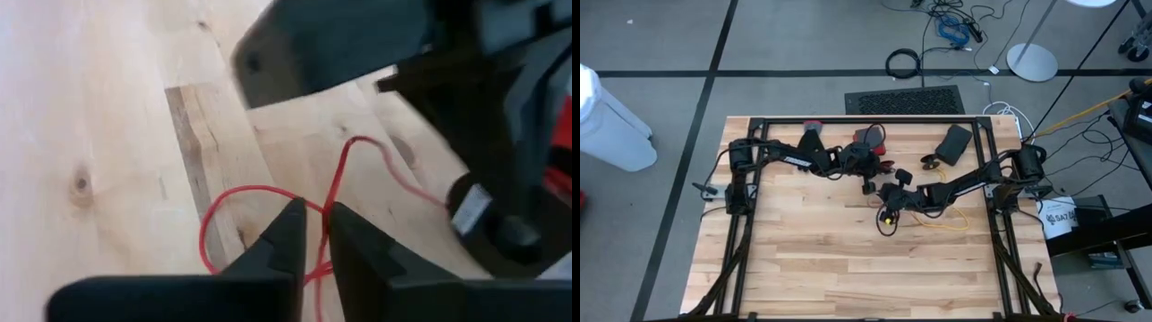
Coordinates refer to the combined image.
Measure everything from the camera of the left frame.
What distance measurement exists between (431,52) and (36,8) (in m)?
0.257

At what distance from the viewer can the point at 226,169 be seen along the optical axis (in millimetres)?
170

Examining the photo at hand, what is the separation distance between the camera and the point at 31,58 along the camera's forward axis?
0.187m

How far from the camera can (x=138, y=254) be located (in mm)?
141

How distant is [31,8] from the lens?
8.19 inches

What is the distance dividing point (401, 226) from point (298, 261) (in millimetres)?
124

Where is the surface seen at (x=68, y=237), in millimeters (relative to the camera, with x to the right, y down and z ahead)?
(-101, 36, 140)

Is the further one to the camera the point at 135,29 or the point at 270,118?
the point at 135,29

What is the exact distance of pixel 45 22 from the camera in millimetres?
204

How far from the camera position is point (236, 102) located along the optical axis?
195 millimetres

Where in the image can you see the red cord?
(262, 187)

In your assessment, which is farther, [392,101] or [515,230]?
[392,101]

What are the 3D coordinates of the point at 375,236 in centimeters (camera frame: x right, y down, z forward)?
(2.3, 1.9, 7.6)

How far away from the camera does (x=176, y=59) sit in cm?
20.6

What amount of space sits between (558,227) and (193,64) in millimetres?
216

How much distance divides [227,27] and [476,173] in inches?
7.74

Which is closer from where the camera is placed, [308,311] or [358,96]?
[308,311]

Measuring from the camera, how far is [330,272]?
0.151 m
